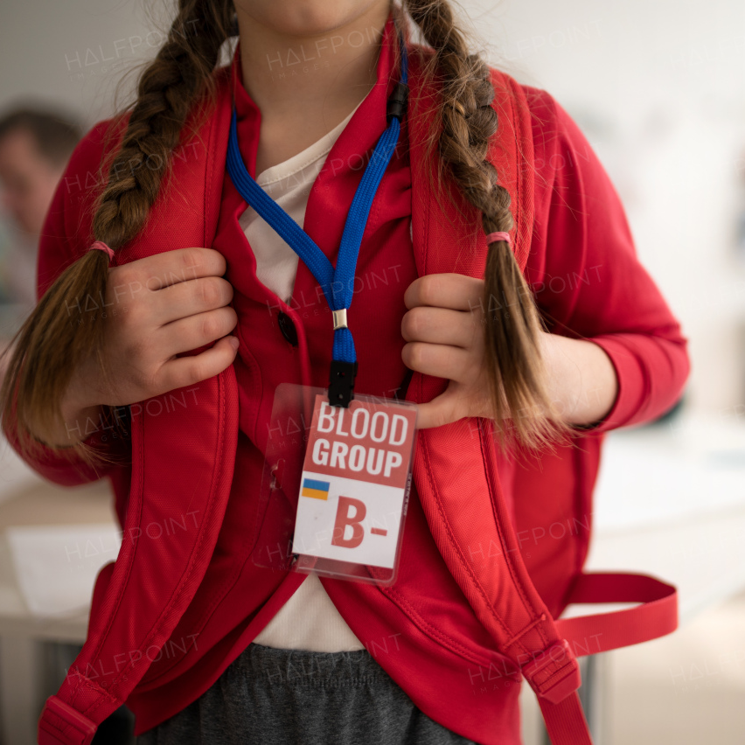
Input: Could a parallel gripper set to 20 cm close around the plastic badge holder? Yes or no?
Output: yes
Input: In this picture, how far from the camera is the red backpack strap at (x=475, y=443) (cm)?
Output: About 59.8 cm from the camera.
